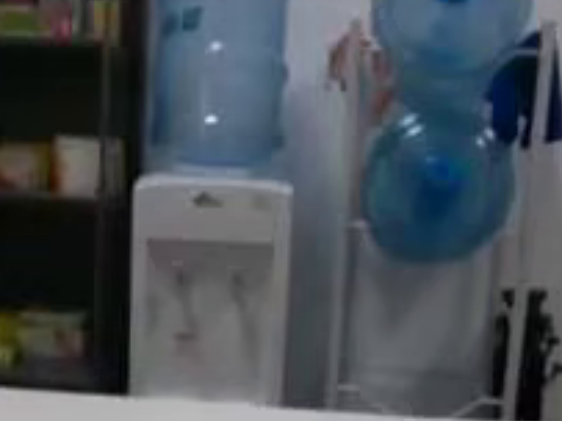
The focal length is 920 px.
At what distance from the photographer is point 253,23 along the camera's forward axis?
1729mm

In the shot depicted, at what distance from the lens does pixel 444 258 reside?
170.3 cm

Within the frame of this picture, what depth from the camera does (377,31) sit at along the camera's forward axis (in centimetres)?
171.1

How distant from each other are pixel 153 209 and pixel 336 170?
508 millimetres

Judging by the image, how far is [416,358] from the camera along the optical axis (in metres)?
2.08

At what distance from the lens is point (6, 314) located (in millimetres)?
1991

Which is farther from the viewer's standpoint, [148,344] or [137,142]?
[137,142]

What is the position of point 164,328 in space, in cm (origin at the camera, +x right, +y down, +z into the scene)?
(-22.5, 22.5, 172.3)

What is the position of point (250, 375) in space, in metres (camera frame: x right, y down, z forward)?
(-0.062, 0.314, 1.736)

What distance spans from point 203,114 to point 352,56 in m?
0.29

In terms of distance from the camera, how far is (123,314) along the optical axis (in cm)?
201.0

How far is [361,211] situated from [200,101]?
0.37 metres

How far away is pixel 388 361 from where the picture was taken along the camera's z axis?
208.2 centimetres

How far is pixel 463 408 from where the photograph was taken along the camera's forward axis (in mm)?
2041

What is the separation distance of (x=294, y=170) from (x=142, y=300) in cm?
50.7

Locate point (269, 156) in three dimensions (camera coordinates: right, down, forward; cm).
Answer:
(-2.9, -10.1, 180.4)

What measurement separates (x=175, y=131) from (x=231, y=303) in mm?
349

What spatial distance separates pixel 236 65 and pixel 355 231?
1.423 ft

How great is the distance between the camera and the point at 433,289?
2.07m
